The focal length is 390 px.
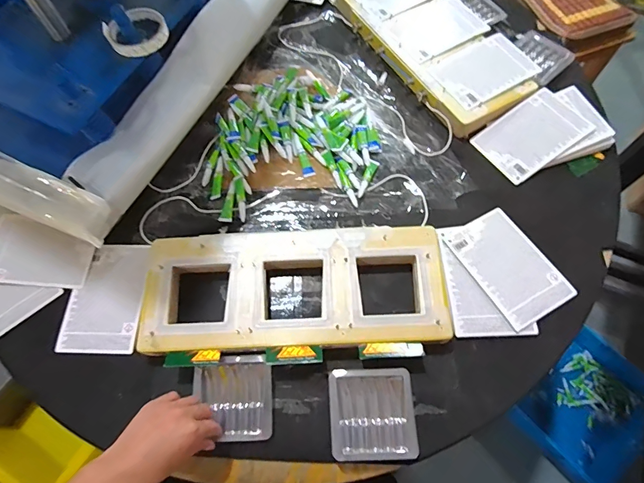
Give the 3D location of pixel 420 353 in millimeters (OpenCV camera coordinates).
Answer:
(130, 148, 515)

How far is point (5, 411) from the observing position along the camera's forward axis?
0.771 metres

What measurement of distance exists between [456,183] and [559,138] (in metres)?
0.186

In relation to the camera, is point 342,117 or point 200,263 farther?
point 342,117

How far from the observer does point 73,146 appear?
57.1 cm

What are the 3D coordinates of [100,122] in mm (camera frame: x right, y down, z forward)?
(-336, -181, 590)

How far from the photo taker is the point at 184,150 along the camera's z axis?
0.701 m

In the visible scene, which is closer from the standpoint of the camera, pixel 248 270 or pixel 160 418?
pixel 160 418

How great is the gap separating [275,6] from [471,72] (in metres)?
0.396

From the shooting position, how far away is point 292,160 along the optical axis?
0.673 m

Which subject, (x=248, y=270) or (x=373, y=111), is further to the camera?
(x=373, y=111)

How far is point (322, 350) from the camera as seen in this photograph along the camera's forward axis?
0.519 meters

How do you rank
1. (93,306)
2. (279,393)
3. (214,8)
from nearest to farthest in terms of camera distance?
(279,393), (93,306), (214,8)

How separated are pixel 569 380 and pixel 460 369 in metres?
0.972

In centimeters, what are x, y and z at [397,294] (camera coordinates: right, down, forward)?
(11.2, 7.8, 58.1)

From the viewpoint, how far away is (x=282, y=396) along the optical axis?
1.744ft

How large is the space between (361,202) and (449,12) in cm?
43.9

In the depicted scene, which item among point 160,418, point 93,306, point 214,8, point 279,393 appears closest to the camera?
point 160,418

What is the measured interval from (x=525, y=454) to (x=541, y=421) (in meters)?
0.149

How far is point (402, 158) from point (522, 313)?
311 millimetres

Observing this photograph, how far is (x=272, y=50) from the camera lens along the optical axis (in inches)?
31.39

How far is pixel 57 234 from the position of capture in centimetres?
62.9

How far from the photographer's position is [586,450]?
115.8 cm
